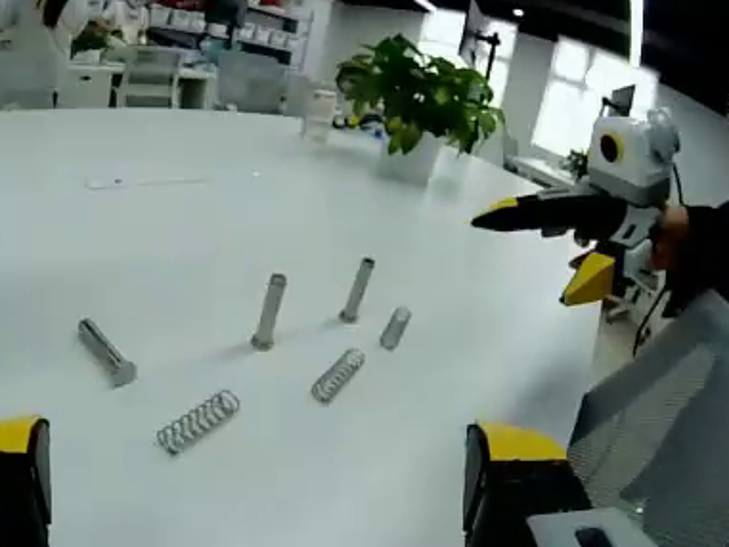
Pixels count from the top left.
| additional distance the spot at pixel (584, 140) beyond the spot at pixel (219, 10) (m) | 0.80 |
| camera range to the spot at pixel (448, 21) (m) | 5.23 |
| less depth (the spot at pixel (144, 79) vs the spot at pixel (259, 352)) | spot at pixel (259, 352) |
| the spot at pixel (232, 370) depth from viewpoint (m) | 0.26 |
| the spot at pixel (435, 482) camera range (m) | 0.23 |
